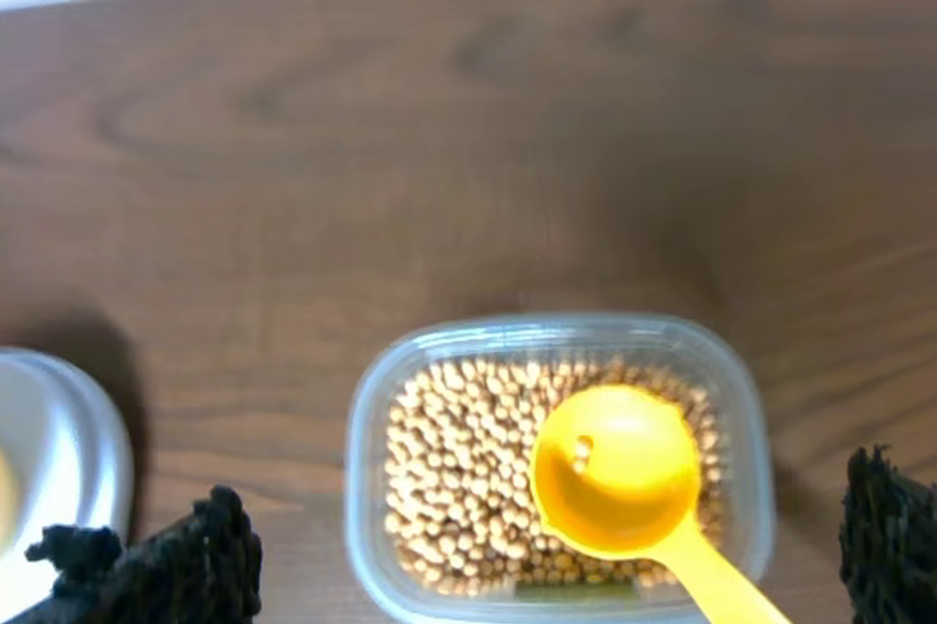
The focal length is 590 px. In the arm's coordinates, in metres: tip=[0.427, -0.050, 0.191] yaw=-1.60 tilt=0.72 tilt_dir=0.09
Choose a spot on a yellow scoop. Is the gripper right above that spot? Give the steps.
Yellow scoop: at (614, 472)
Spot straight below the gripper: (569, 515)
Offset right in the picture ≈ 0.018 m
Offset up in the picture ≈ 0.018 m
Picture right, in the arm's axes = (cos(yaw), sin(yaw)) = (cos(-1.60), sin(-1.60)) = (-0.029, -1.000)
Picture up, in the arm's axes = (-sin(yaw), cos(yaw)) = (1.000, -0.029)
Move = offset right * picture right + offset up * picture up = 0.018 * (-0.029, -1.000) + 0.018 * (1.000, -0.029) = (0.017, -0.019) m
New position = tip + move = (0.427, -0.050) + (0.017, -0.019) = (0.444, -0.069) m
Length of the move = sqrt(0.017^2 + (-0.019)^2) = 0.025 m
Lined up (within 0.02 m)? 0.025 >= 0.02, so no
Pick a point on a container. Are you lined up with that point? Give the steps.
Container: at (558, 615)
Spot straight below the gripper: (569, 515)
Offset right in the picture ≈ -0.004 m
Offset up in the picture ≈ -0.035 m
Picture right, in the arm's axes = (cos(yaw), sin(yaw)) = (cos(-1.60), sin(-1.60)) = (-0.029, -1.000)
Picture up, in the arm's axes = (-sin(yaw), cos(yaw)) = (1.000, -0.029)
Move = offset right * picture right + offset up * picture up = -0.004 * (-0.029, -1.000) + (-0.035) * (1.000, -0.029) = (-0.035, 0.005) m
New position = tip + move = (0.427, -0.050) + (-0.035, 0.005) = (0.392, -0.045) m
Length of the move = sqrt((-0.035)^2 + 0.005^2) = 0.035 m
Lined up (within 0.02 m)? 0.035 >= 0.02, so no
